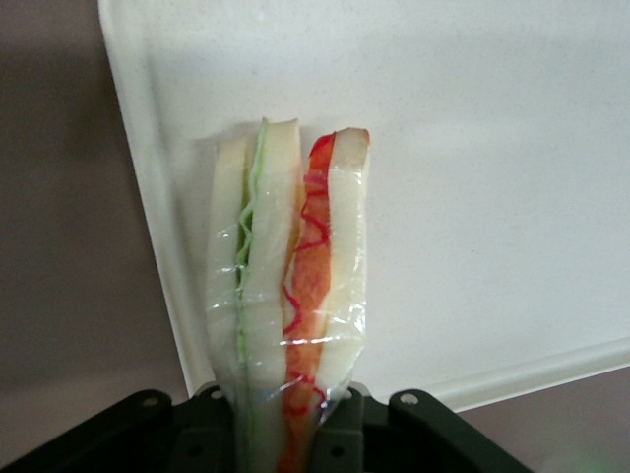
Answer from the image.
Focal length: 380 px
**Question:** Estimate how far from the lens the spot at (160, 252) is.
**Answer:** 16.6cm from the camera.

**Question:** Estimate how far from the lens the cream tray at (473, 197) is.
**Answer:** 20.0cm from the camera.

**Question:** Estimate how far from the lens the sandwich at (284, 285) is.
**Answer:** 10.6cm from the camera.

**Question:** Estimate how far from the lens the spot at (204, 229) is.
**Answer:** 16.3cm from the camera.

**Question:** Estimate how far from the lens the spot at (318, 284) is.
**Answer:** 10.5cm from the camera.

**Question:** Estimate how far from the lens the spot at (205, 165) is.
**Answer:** 15.2cm from the camera.

